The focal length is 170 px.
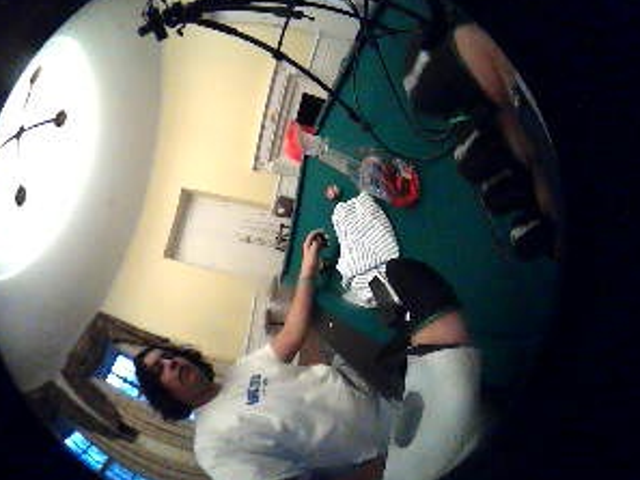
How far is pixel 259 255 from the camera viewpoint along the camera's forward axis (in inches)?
117.81

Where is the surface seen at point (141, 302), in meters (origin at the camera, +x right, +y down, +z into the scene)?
(-2.961, 1.163, 1.675)

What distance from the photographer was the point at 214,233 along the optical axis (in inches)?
109.90

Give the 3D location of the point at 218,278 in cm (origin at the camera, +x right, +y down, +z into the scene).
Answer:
(-174.5, 71.4, 253.5)

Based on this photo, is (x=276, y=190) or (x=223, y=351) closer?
(x=223, y=351)

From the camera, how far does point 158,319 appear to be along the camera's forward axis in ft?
5.61

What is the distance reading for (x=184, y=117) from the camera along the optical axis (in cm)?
187.3

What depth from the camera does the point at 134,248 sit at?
1.99 meters

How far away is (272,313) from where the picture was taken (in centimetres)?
242.0

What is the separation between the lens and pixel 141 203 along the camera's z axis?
2.10 meters

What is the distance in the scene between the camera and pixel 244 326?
7.623 ft

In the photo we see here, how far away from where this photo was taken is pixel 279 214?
286.5cm

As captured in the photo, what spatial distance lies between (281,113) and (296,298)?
2717 millimetres

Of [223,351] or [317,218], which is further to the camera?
[223,351]

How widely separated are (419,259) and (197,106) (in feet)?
11.99

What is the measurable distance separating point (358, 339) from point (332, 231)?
1.331ft

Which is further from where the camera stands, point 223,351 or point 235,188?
point 235,188

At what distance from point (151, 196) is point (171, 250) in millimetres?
1317

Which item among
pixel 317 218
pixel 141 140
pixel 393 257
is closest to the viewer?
pixel 393 257

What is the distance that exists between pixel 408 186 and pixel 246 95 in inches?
125.59

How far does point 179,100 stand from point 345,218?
371.0 cm

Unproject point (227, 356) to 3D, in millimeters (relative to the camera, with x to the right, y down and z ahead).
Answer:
(-1303, 1832, 1955)

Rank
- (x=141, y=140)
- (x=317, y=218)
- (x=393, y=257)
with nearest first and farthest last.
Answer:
(x=393, y=257), (x=317, y=218), (x=141, y=140)
